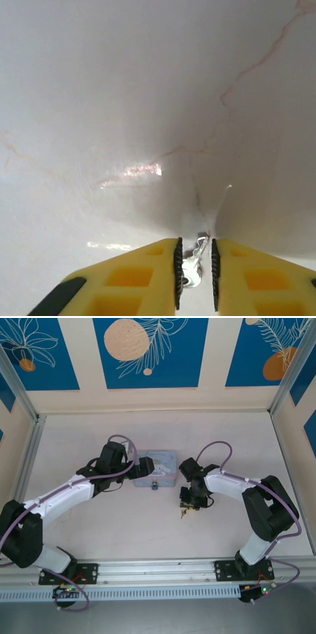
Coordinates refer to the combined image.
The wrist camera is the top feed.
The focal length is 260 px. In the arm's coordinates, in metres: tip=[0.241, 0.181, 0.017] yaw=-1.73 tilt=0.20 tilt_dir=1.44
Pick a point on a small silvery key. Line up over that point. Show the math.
Small silvery key: pixel (194, 269)
Spot straight below the gripper: (200, 239)
Offset right in the image ≈ -0.002 m
Offset up in the image ≈ -0.017 m
Image right, in the arm's axes = (cos(yaw), sin(yaw)) = (cos(-1.73), sin(-1.73)) = (-0.159, -0.987)
Image up, in the arm's axes = (-sin(yaw), cos(yaw)) = (0.987, -0.159)
Move = offset right × image right + offset up × image up = -0.002 × (-0.159, -0.987) + (-0.017) × (0.987, -0.159) = (-0.016, 0.005) m
Target = tip + move = (0.241, 0.181) + (-0.016, 0.005) = (0.225, 0.186) m
Length of the move = √((-0.016)² + 0.005²) = 0.017 m
Lined up before moving (within 0.02 m)? 0.017 < 0.02, so yes
